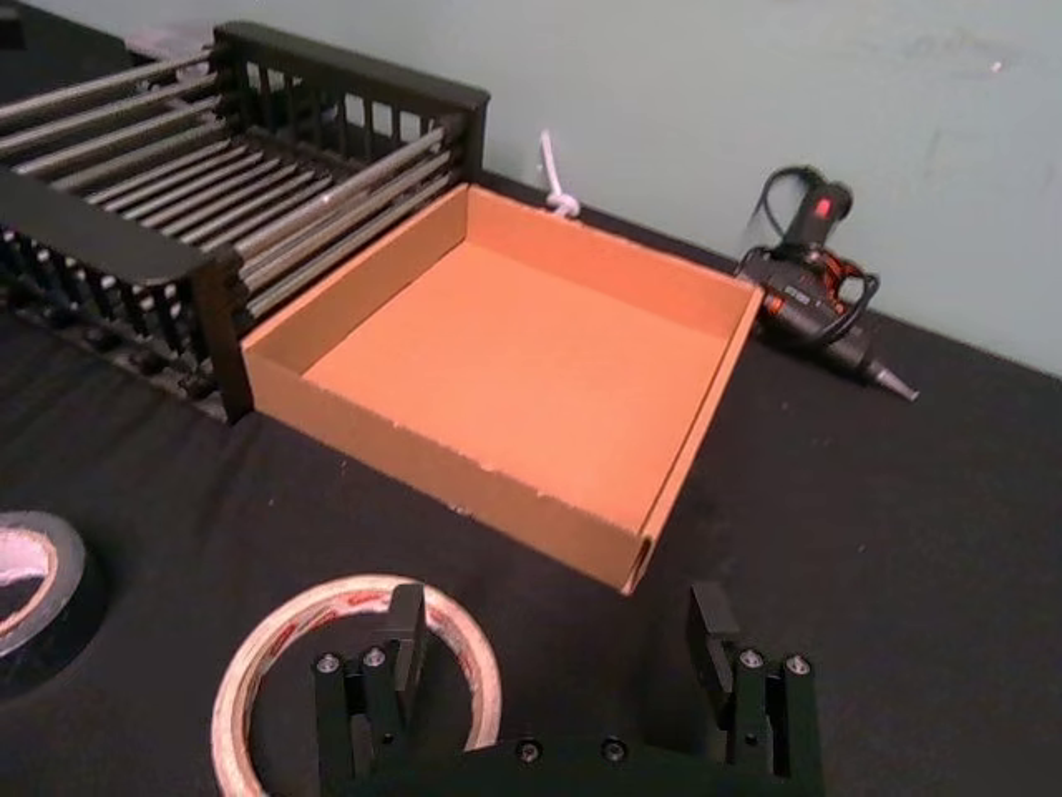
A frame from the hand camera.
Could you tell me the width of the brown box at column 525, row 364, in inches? 7.8
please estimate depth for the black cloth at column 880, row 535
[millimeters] 301
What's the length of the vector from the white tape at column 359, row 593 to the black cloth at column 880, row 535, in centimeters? 23.3
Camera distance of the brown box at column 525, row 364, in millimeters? 358
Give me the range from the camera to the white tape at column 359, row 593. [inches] 9.7
